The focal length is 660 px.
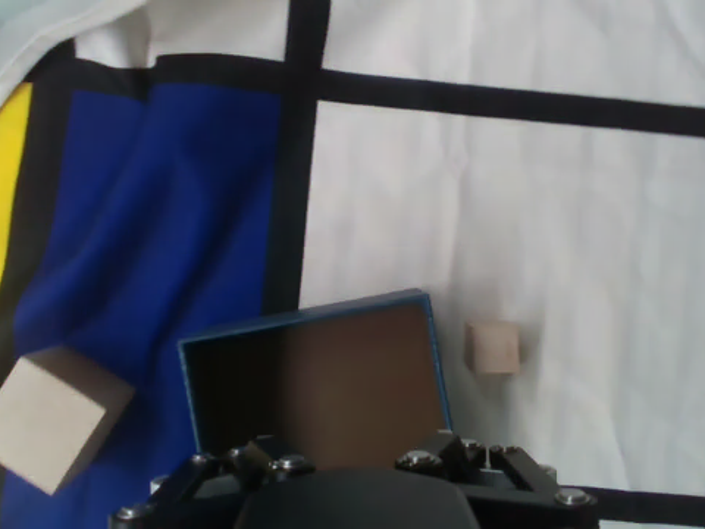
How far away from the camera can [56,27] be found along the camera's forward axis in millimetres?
407

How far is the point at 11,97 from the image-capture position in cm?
43.2

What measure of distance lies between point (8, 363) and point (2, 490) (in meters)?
0.08

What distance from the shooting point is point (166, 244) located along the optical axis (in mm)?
427

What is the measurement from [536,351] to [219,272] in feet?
0.72

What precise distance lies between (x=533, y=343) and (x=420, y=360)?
7.8 cm

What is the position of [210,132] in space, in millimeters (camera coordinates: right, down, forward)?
(-90, -84, 424)

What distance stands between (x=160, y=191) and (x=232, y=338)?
10.5 cm

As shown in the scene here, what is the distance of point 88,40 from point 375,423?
0.31 m

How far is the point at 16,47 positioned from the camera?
0.42 meters

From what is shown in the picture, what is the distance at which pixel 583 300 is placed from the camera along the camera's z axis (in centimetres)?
44.7

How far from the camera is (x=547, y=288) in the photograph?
0.45 meters

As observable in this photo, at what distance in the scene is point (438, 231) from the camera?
0.44m

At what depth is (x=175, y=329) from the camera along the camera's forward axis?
438mm

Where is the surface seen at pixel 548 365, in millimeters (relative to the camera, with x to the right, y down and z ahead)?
(133, 68, 447)

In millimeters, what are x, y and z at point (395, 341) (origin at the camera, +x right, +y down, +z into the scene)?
(29, 52, 444)

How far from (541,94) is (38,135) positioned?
0.33m

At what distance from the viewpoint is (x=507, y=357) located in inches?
17.23
